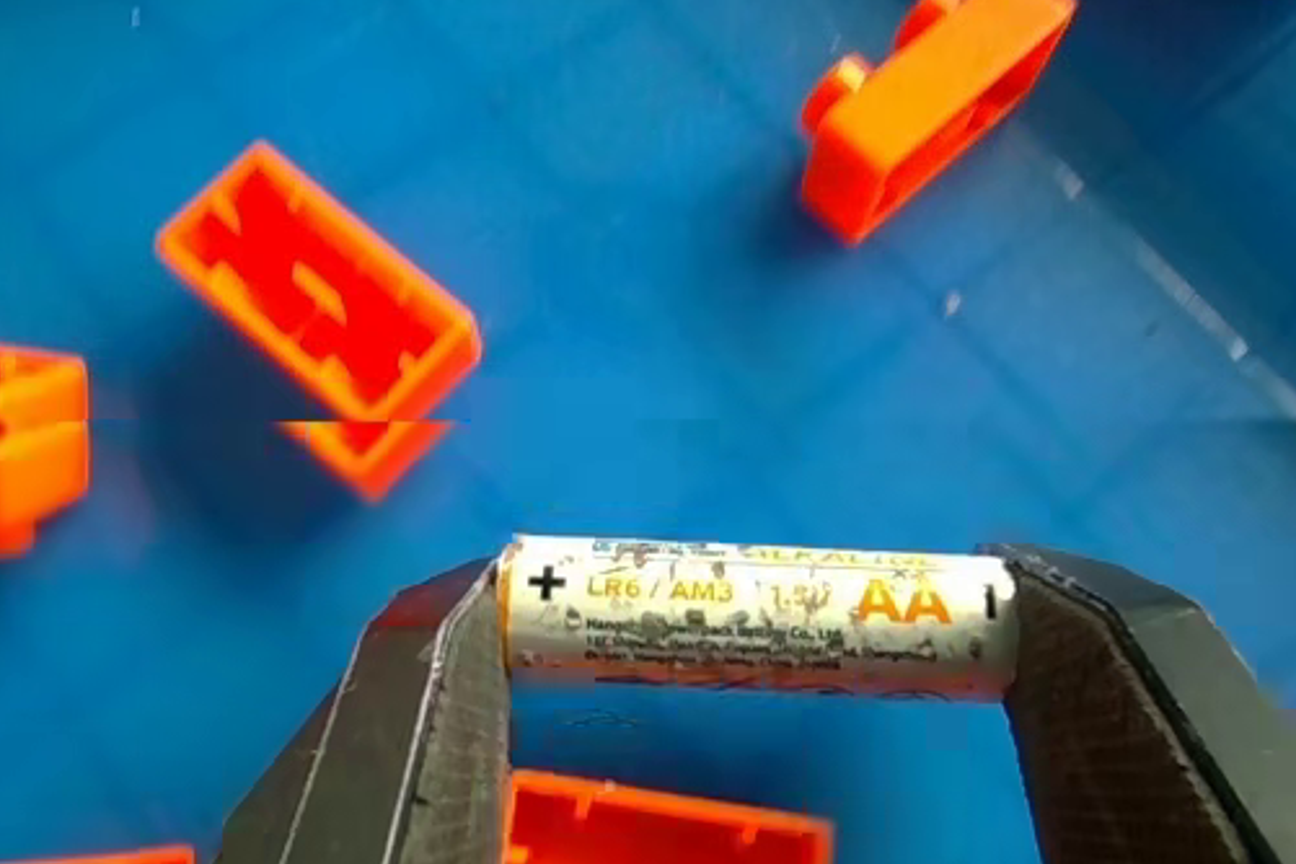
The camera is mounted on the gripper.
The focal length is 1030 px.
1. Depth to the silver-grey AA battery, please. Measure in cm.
9 cm
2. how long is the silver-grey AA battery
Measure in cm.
5 cm
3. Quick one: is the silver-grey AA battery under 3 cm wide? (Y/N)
Y
